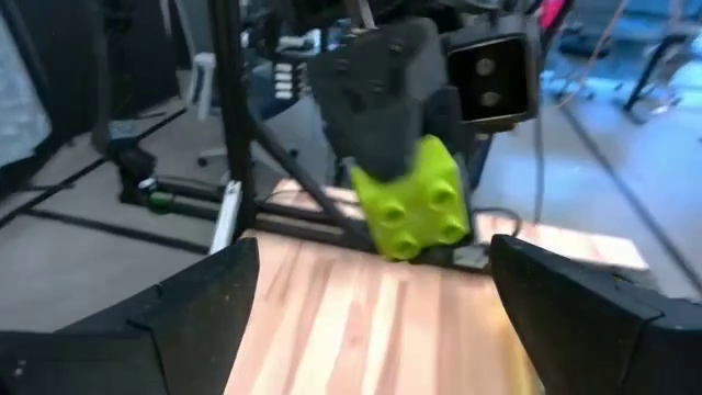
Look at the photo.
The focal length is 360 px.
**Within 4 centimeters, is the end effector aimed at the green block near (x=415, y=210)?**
Yes.

